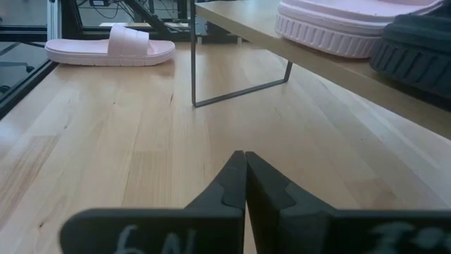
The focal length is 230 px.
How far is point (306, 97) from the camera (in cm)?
40.3
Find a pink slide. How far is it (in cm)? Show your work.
Pixel: (129, 49)
Edges: (46, 45), (174, 45)
Size in the image = 174 - 46 = 128 px
Physical size ≈ 24.3 cm
Depth = focal length * physical size / size in the image = 230 * 24.3 / 128 = 43.7 cm
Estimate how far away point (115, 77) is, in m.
0.42
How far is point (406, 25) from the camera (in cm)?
9.4
